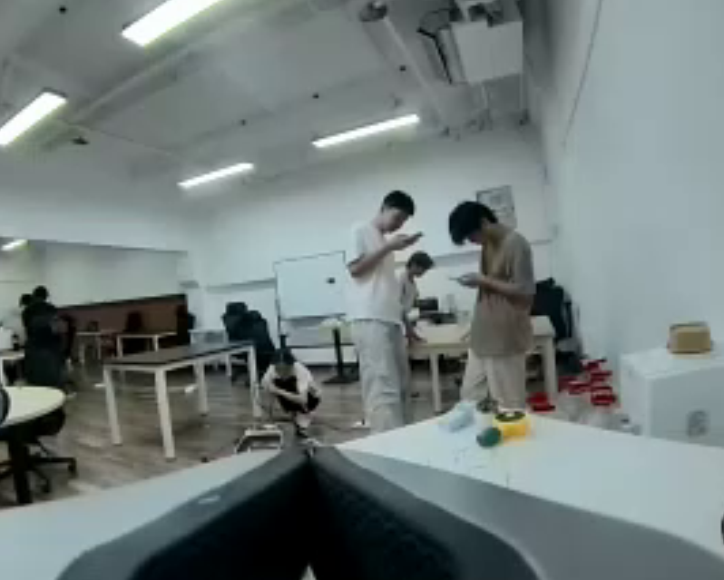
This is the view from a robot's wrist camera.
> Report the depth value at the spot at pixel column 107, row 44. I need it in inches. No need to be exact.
The spot at pixel column 107, row 44 is at a depth of 126 inches.
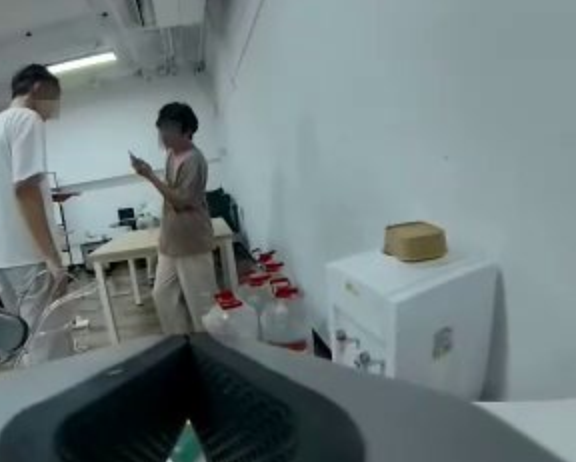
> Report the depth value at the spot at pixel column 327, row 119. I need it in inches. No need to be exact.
The spot at pixel column 327, row 119 is at a depth of 53 inches.
